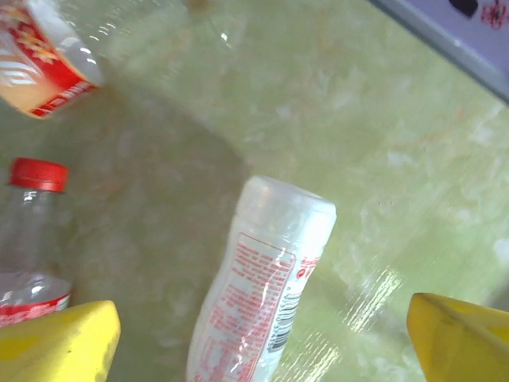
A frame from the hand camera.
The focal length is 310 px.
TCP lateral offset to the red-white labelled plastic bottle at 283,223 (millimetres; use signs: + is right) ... 12
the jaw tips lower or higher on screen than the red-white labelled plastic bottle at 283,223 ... lower
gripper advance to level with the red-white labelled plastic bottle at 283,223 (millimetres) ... 68
